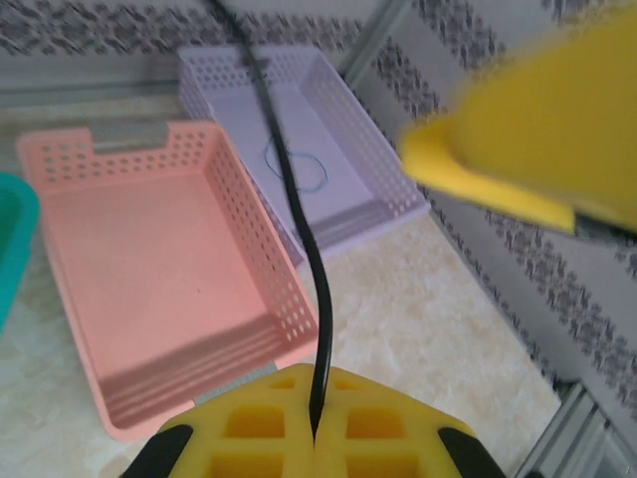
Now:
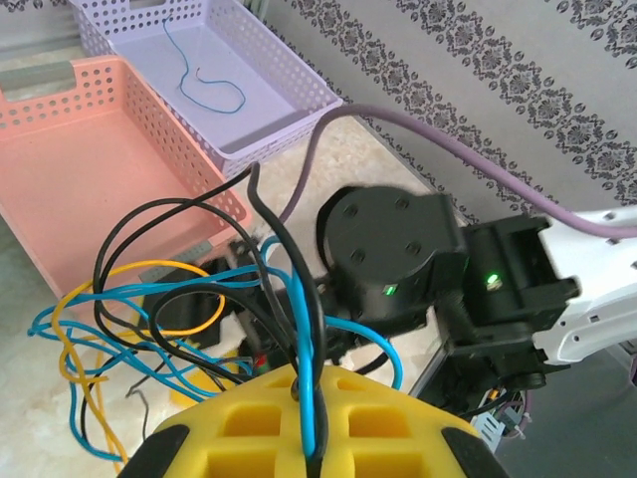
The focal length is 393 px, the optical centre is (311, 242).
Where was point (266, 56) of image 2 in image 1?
[356, 137]
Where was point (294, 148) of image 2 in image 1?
[367, 243]
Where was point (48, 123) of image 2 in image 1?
[127, 177]
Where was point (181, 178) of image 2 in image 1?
[249, 262]
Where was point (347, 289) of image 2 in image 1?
moved
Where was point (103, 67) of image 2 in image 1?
[197, 132]
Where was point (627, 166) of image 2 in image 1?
out of view
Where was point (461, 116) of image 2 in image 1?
[548, 242]
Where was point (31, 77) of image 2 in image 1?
[126, 134]
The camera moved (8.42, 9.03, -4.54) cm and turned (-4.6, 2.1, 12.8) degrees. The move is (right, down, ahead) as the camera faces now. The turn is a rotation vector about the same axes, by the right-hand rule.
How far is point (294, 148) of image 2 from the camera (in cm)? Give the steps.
Same point in image 1: (367, 243)
Lens distortion: small
With the camera's turn undone = (367, 243) rotated by (4.6, -2.1, -12.8) degrees = (348, 201)
Parallax in x = 348 - 294 = 54 px
Pixels from centre = 348 - 311 = 37 px
Depth = (focal length × move right - pixels from centre × move ahead) / parallax = (393 × 8.42 - 37 × (-4.54)) / 54 = (3309.06 - (-167.98)) / 54 = 3477.04 / 54 = 64.4 cm
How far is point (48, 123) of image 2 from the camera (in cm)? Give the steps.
Same point in image 1: (127, 177)
Lens distortion: small
With the camera's turn undone = (127, 177) rotated by (4.6, -2.1, -12.8) degrees = (93, 189)
Parallax in y = 189 - 123 = 66 px
Pixels from centre = 189 - 242 = -53 px
Depth = (focal length × move down - pixels from centre × move ahead) / parallax = (393 × 9.03 - (-53) × (-4.54)) / 66 = (3548.79 - 240.62) / 66 = 3308.17 / 66 = 50.1 cm
